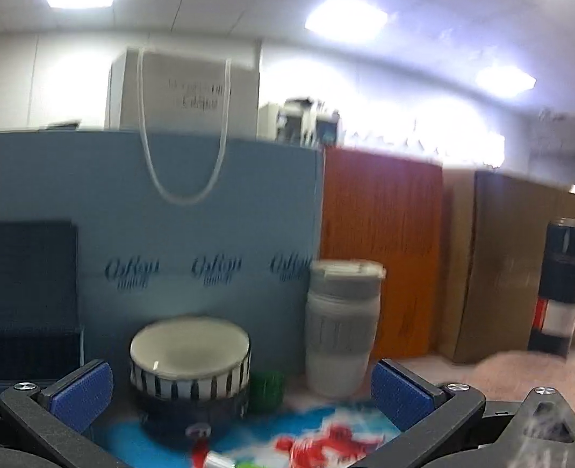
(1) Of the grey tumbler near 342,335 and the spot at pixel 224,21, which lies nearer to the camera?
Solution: grey tumbler near 342,335
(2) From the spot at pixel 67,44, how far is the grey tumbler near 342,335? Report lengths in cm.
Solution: 418
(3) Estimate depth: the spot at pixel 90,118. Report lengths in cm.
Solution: 340
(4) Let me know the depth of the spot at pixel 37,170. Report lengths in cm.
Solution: 31
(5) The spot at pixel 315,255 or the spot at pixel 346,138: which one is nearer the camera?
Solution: spot at pixel 315,255
